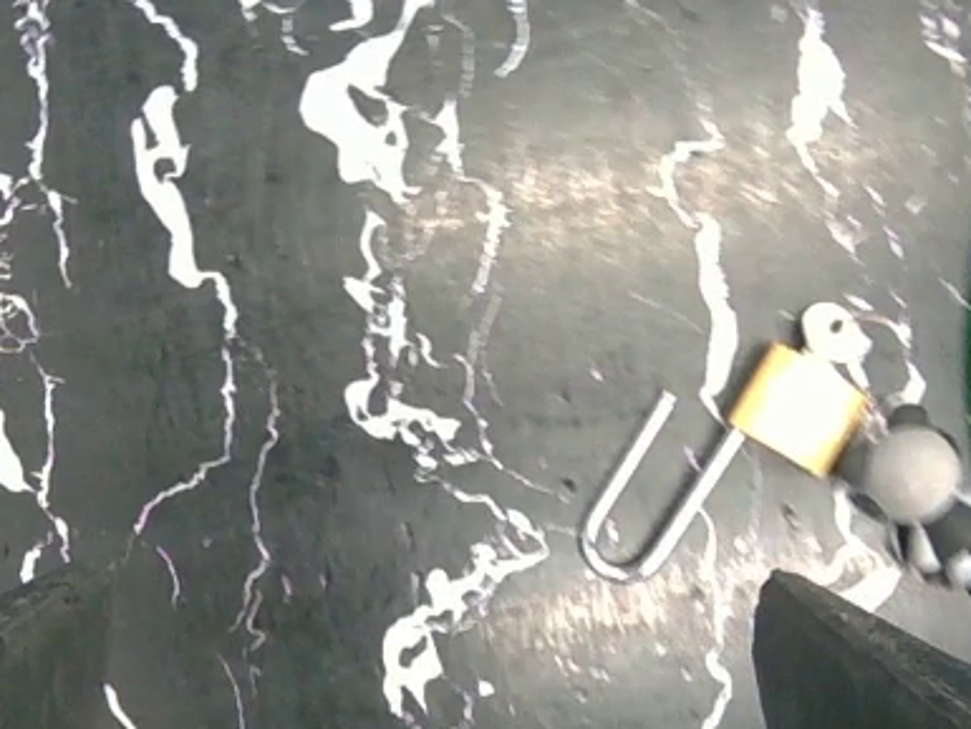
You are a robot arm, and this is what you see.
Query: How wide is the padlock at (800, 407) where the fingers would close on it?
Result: about 3.1cm
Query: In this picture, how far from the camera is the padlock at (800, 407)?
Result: about 29.5cm
